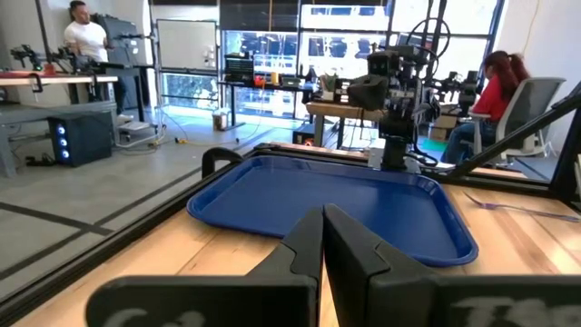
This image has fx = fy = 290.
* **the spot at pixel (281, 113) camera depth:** 407.0 centimetres
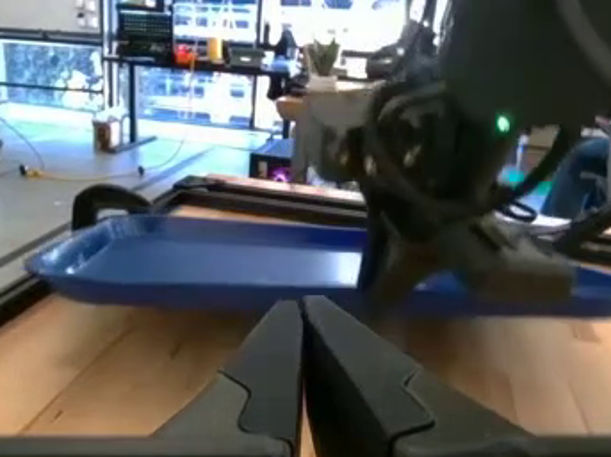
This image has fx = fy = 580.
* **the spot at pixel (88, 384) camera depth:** 39.6 centimetres
